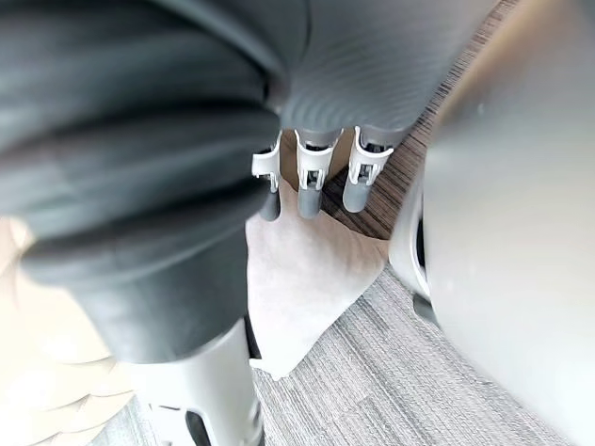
> which is nearer, the grey cushion at (306, 270) or the spot at (345, 37)
the spot at (345, 37)
> How much distance separates the camera from the spot at (92, 34)? Round it.
~0.04 metres
> nearer the camera? the spot at (527, 418) or the spot at (570, 413)
the spot at (570, 413)
> How far apart, point to point, are the grey cushion at (306, 270) and the spot at (410, 369)? Round it.
~0.28 metres
> the depth at the spot at (506, 414)? Round it.
~0.44 metres
